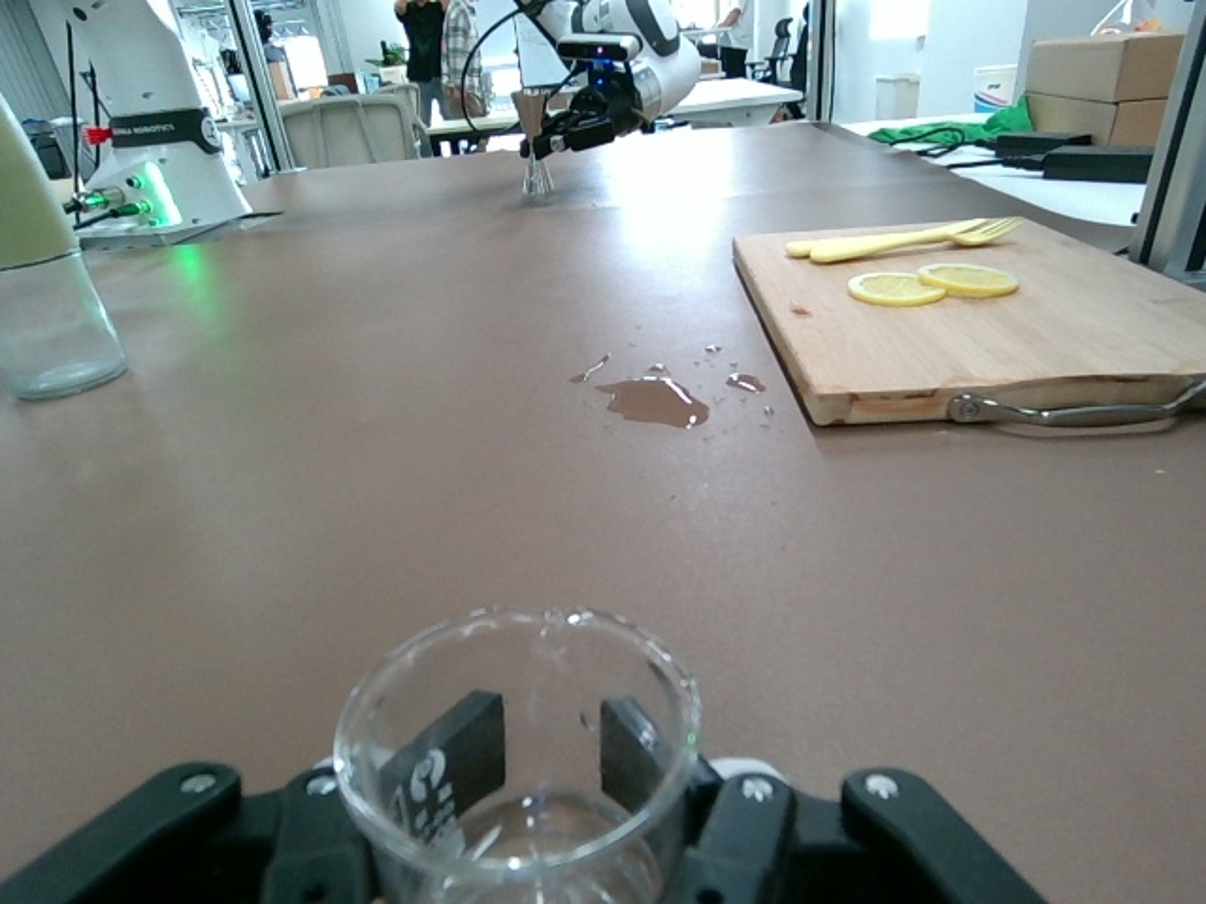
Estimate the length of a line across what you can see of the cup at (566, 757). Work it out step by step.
True span: about 5.7 cm
Edge pixels: (334, 757), (696, 757)
Span in pixels = 696 - 334 = 362 px
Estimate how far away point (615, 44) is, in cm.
91.5
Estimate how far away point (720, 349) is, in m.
0.440
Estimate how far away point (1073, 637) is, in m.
0.213
